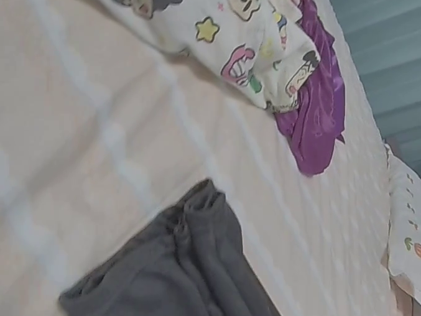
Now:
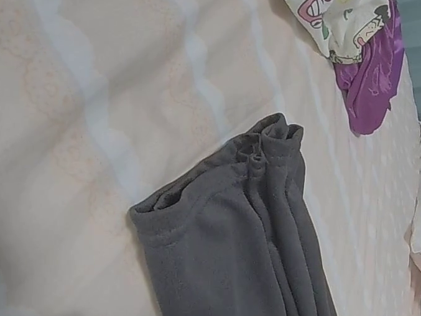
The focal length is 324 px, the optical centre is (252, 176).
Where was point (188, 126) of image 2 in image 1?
[112, 209]
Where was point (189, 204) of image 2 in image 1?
[114, 285]
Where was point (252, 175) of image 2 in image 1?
[179, 246]
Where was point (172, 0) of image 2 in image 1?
[85, 93]
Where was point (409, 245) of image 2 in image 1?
[387, 269]
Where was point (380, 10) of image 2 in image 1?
[308, 56]
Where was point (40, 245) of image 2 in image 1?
out of view
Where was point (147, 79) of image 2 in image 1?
[66, 174]
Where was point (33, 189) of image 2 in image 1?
out of view
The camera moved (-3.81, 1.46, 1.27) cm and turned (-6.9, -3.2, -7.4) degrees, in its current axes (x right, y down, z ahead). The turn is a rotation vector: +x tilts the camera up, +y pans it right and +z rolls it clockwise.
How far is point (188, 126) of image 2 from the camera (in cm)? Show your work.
Same point in image 1: (112, 209)
Lens distortion: too large to triangulate
Estimated depth: about 17.6 cm
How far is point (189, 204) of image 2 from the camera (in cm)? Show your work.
Same point in image 1: (114, 285)
Lens distortion: too large to triangulate
Estimated depth: about 15.4 cm
